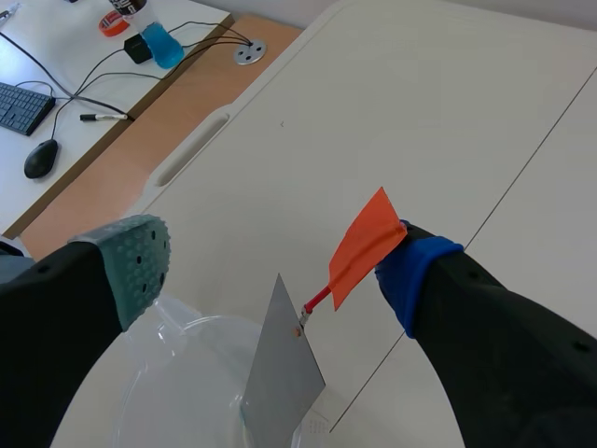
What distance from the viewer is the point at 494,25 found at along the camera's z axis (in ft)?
1.106

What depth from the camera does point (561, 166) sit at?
0.260 m

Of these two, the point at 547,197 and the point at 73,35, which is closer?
the point at 547,197

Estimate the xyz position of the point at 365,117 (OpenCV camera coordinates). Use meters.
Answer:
(0.056, -0.096, 0.332)

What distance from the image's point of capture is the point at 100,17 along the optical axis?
3.513ft

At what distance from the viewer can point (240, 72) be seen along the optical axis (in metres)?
0.778

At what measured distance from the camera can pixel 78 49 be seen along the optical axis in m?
1.013

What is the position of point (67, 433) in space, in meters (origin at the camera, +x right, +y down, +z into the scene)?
(-0.178, 0.159, 0.271)

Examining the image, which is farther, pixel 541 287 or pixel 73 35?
pixel 73 35

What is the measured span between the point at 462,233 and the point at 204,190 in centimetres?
22.6

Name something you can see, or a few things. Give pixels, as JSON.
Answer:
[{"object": "orange handle", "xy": [365, 244]}]

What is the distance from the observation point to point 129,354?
28.7cm

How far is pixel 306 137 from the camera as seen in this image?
34.0 centimetres

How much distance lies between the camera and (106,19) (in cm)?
103.2

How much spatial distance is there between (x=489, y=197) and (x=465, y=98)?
9.9cm

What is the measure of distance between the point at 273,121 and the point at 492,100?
19.6 centimetres

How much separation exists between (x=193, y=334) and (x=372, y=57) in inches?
12.08

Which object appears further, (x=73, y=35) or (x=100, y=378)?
(x=73, y=35)
